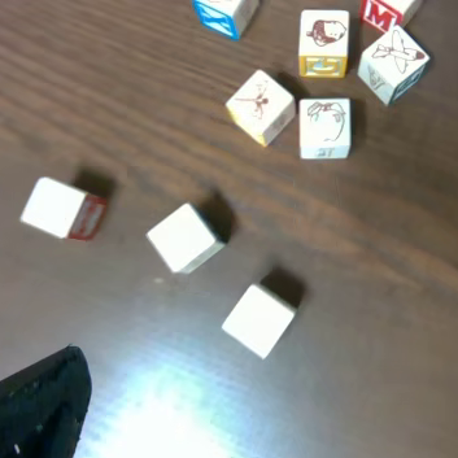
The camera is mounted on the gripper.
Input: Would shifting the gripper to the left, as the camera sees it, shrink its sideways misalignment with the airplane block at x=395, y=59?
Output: No.
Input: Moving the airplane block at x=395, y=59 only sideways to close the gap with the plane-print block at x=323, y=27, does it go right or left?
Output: Left.
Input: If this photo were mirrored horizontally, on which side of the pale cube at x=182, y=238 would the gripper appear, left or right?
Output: Left.
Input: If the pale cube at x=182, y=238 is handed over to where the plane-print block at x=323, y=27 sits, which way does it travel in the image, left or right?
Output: Right.
